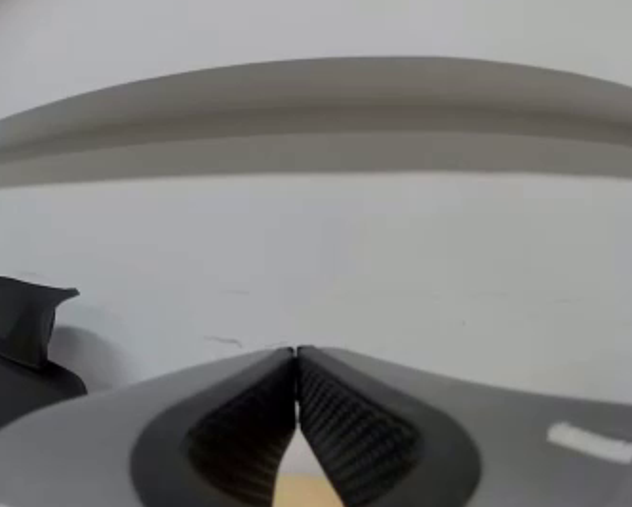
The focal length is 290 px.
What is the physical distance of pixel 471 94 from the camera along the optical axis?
0.491 metres

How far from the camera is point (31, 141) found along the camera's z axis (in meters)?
0.585

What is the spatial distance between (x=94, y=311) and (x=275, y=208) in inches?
18.97

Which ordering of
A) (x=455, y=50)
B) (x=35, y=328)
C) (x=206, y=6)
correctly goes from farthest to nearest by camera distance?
1. (x=206, y=6)
2. (x=455, y=50)
3. (x=35, y=328)

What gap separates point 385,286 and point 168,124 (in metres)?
0.600

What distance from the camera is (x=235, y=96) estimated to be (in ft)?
1.654

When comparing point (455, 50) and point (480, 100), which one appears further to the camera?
point (480, 100)

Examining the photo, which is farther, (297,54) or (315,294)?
(315,294)

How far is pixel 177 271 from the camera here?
0.549 m

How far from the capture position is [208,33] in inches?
16.91

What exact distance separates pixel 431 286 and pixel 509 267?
0.168 m

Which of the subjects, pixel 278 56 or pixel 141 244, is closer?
pixel 278 56

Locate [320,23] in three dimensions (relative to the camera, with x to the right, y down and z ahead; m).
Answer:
(0.018, -0.409, 0.418)

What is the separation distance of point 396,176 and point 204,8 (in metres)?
0.540

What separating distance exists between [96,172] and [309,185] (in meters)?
0.546

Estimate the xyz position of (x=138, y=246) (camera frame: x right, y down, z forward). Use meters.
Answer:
(-0.386, -0.006, 0.557)

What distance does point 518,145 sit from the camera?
1.762ft

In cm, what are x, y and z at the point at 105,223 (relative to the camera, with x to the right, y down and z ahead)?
(-49.1, -5.7, 56.6)

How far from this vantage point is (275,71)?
0.438 m

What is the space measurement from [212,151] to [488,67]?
22.47 inches

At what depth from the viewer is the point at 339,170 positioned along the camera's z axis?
0.553 m

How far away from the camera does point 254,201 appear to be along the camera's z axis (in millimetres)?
555

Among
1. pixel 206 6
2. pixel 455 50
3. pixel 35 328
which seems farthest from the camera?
pixel 206 6
